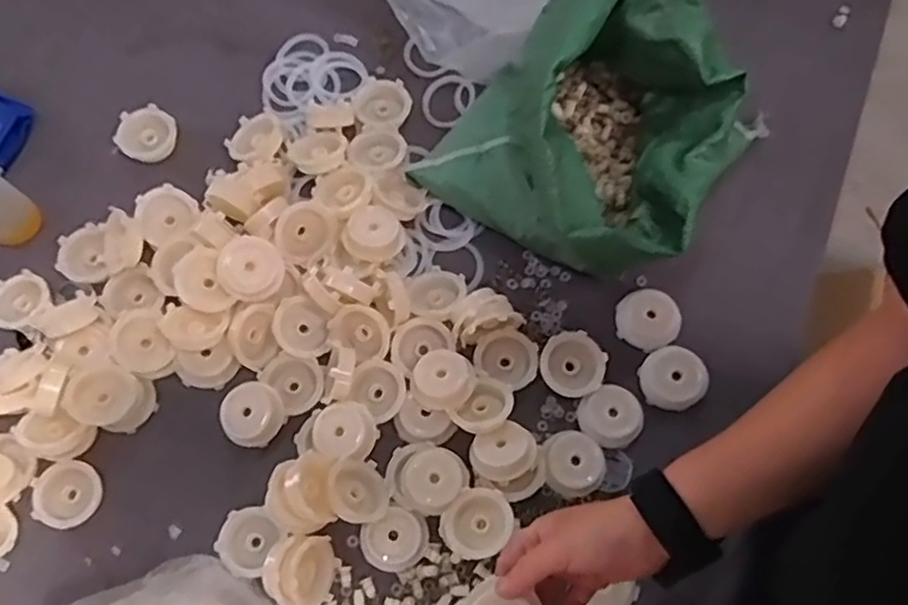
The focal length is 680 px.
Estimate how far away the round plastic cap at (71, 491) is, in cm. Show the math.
Edge pixels: (31, 495), (103, 495)
Physical size ~ 5.9 cm
Size in pixels = 103 - 31 = 72 px
Distance = focal length * physical size / size in pixels = 680 * 5.9 / 72 = 55.7 cm
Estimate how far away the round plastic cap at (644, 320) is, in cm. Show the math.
Edge pixels: (614, 320), (682, 320)
Physical size ~ 5.8 cm
Size in pixels = 682 - 614 = 68 px
Distance = focal length * physical size / size in pixels = 680 * 5.8 / 68 = 58.0 cm
